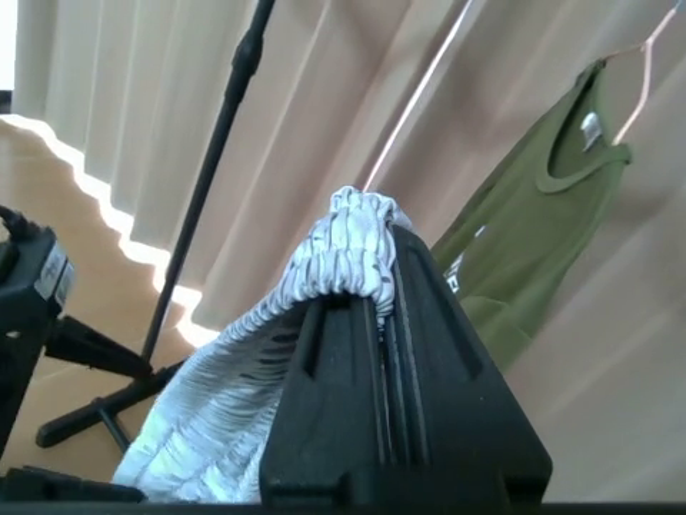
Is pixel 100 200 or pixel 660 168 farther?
pixel 100 200

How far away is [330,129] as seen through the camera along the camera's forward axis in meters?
0.79

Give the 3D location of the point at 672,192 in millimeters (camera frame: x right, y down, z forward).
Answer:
(405, -80, 567)

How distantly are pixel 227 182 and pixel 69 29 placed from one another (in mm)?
573

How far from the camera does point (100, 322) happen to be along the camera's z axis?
1090mm

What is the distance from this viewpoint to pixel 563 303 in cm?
69.4

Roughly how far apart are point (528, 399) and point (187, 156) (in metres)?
0.85

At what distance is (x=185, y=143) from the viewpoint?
1.03 meters

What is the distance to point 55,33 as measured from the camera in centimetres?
115.2

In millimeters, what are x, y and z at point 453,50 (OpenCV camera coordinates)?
(159, -295, 665)

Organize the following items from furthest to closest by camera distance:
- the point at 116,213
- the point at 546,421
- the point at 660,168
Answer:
1. the point at 116,213
2. the point at 546,421
3. the point at 660,168

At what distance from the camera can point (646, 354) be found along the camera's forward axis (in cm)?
65.4

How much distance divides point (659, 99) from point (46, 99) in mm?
1419

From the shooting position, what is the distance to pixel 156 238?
47.85 inches

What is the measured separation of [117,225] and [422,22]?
39.96 inches

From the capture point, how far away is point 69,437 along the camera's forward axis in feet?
2.94

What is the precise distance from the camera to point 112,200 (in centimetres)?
128.5

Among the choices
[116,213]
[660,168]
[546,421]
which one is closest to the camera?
[660,168]

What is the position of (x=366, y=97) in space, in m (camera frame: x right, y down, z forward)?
(0.039, -0.251, 0.736)

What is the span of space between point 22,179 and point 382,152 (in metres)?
1.09

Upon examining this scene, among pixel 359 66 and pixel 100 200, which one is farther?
pixel 100 200

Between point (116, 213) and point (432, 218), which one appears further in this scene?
point (116, 213)

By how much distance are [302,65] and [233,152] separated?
9.84 inches
